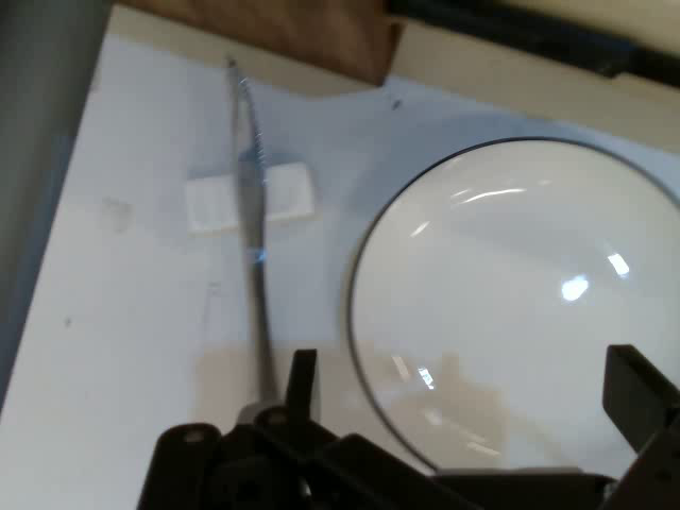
Checking: how far is the plate at (510, 308) from my camera right now, in m? Leave out the unit.
Answer:
0.35
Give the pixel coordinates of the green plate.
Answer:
not visible
